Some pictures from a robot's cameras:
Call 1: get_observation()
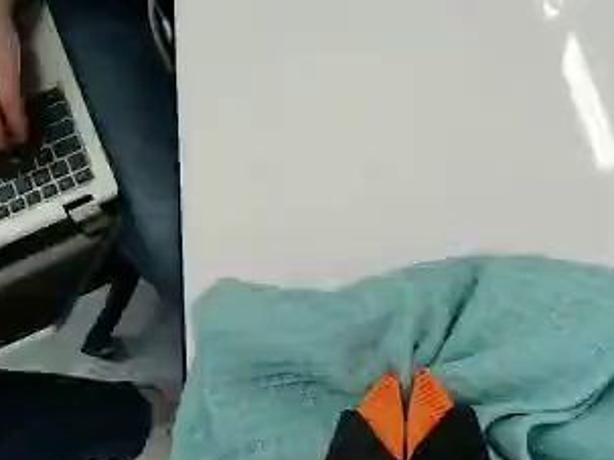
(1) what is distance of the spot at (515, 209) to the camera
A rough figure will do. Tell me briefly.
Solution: Around 23 cm.
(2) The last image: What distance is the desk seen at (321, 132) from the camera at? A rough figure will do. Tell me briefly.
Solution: About 28 cm.
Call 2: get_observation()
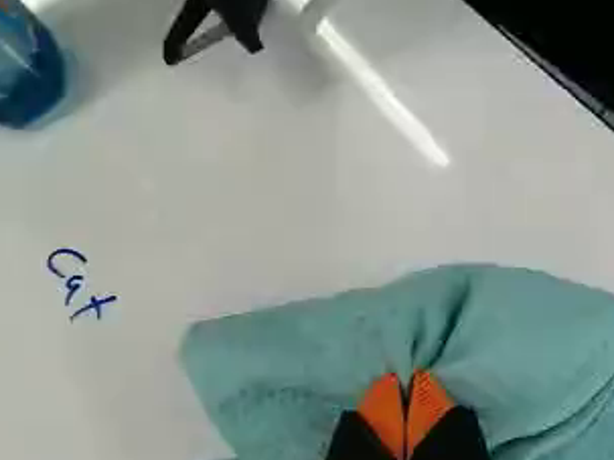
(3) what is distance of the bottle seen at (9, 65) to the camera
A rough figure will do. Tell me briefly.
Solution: 35 cm.
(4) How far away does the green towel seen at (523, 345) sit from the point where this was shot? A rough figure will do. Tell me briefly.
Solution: About 17 cm.
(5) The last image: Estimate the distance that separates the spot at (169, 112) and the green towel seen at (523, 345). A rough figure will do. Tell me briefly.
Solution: The distance is about 27 cm.
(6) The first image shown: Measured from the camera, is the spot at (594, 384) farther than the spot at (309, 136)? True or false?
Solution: False.
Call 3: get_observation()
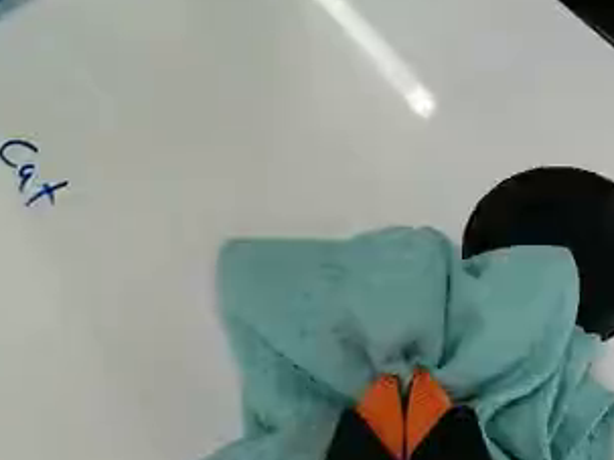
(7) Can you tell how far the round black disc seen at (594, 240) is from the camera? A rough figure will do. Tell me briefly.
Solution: Close to 20 cm.
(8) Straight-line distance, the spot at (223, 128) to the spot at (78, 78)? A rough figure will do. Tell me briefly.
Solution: Approximately 11 cm.
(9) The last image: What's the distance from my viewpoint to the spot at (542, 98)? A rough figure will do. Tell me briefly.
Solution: Roughly 24 cm.
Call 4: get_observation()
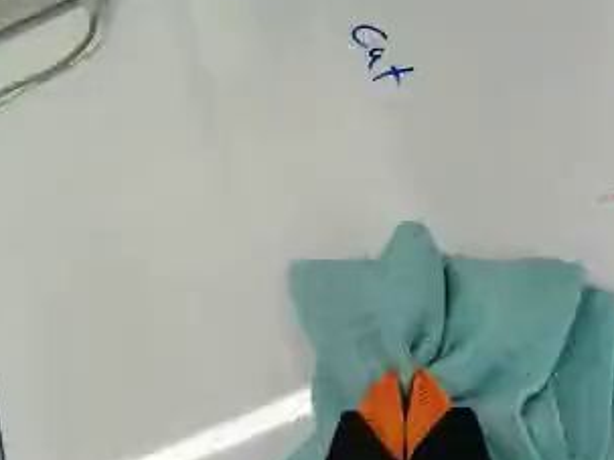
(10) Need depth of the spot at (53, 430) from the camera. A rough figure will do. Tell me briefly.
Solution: I'd estimate 29 cm.
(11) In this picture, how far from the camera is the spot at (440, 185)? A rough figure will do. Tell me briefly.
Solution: About 29 cm from the camera.
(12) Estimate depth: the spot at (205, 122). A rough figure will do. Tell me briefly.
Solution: The spot at (205, 122) sits about 36 cm away.
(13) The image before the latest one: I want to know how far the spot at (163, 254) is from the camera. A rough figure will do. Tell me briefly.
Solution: Roughly 27 cm.
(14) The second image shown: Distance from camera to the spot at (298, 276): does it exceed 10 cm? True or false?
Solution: True.
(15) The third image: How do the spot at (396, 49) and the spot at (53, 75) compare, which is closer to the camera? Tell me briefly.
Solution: That would be the spot at (396, 49).
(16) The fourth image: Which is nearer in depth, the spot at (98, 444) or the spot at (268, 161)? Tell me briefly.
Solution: Should be the spot at (98, 444).
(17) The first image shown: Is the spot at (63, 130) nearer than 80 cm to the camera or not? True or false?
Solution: True.
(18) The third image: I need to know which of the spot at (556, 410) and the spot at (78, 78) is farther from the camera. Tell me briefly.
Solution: The spot at (78, 78), I'd say.
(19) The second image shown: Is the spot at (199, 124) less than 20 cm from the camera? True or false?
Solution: False.
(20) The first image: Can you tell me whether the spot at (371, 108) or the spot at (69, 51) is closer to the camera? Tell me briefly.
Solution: The spot at (371, 108) is the nearer one.
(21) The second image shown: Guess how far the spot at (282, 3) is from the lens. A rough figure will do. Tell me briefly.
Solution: 36 cm from the camera.
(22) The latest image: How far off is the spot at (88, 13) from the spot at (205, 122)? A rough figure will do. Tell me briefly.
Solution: About 14 cm.
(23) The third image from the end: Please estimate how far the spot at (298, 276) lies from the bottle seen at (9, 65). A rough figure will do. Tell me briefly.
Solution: 22 cm
